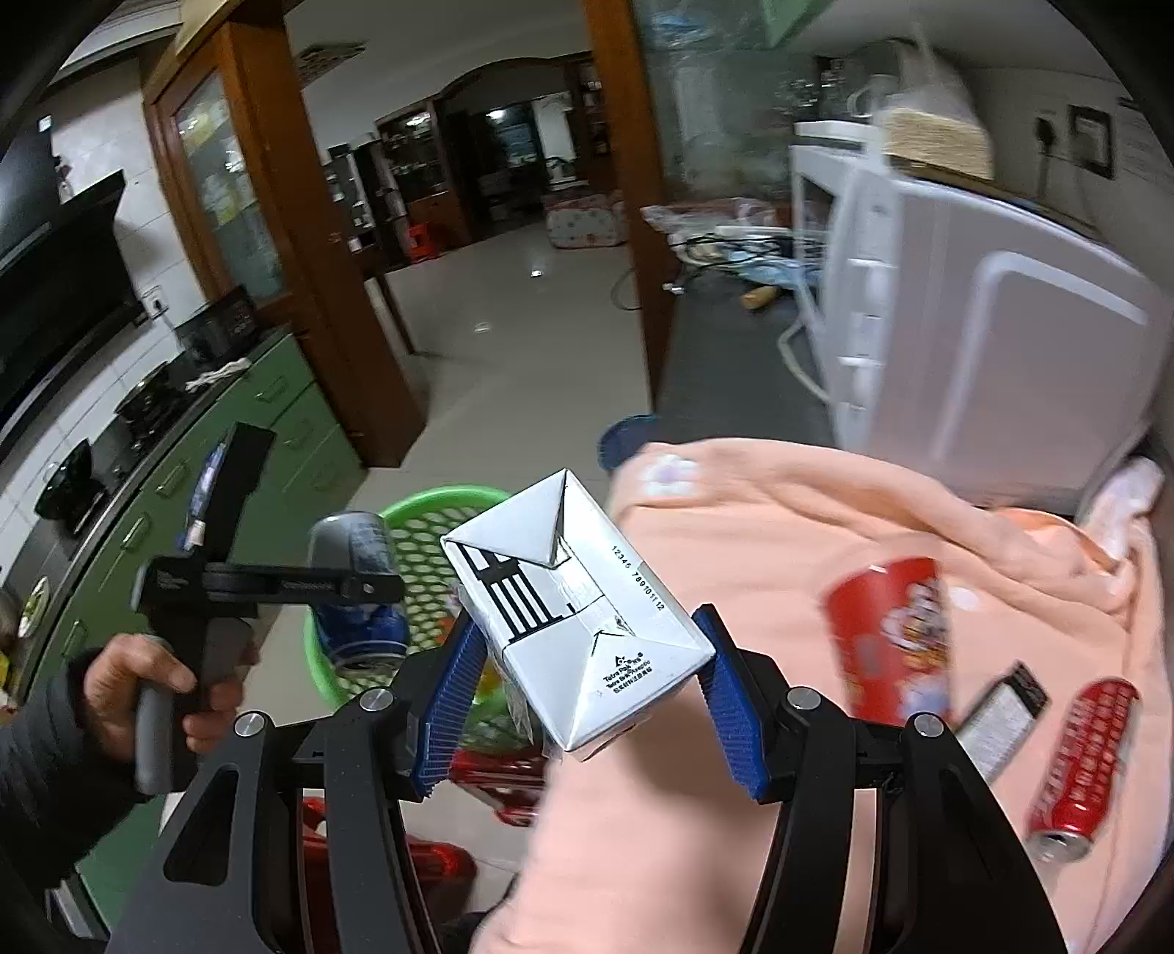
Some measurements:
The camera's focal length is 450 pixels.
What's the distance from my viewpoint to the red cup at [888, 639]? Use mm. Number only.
179
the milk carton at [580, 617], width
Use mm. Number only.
43
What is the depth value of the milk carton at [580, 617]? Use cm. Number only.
10.4
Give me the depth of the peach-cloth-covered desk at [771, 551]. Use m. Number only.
0.303
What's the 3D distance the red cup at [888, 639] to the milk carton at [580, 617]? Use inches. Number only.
6.9
